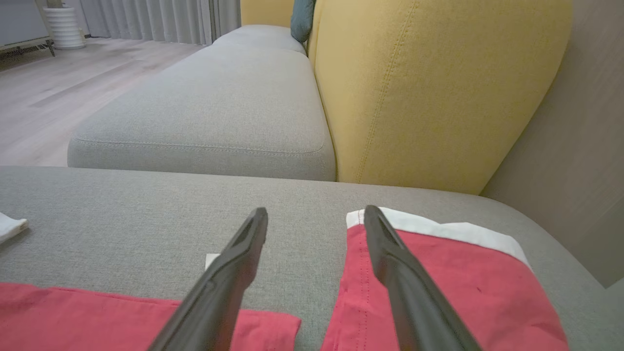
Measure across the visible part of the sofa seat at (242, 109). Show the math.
Real size ≈ 50.9 cm
Edge pixels: (110, 103), (324, 114)
Size in pixels = √((324 - 110)² + (114 - 103)²) = 214 px
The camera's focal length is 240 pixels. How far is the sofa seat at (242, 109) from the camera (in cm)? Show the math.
Distance from the camera = focal length · real size / size in pixels = 240 · 50.9 / 214 = 57.1 cm
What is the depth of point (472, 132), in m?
0.41
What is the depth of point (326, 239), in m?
0.26
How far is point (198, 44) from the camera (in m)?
3.05
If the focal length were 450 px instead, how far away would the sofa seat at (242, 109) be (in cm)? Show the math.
Distance from the camera = focal length · real size / size in pixels = 450 · 50.9 / 214 = 107.0 cm
